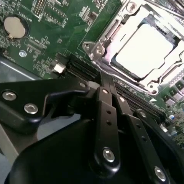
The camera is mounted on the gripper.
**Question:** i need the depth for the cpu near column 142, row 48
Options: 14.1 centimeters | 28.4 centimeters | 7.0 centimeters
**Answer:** 14.1 centimeters

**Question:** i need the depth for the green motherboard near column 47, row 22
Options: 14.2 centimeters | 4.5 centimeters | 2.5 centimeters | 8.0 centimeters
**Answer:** 14.2 centimeters

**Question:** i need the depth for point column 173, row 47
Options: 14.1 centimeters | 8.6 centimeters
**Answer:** 14.1 centimeters

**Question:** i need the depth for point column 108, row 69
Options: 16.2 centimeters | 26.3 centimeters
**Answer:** 16.2 centimeters

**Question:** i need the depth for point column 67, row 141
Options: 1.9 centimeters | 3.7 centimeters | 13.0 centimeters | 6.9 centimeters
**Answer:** 6.9 centimeters

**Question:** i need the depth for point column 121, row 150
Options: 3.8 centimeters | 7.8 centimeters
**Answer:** 7.8 centimeters

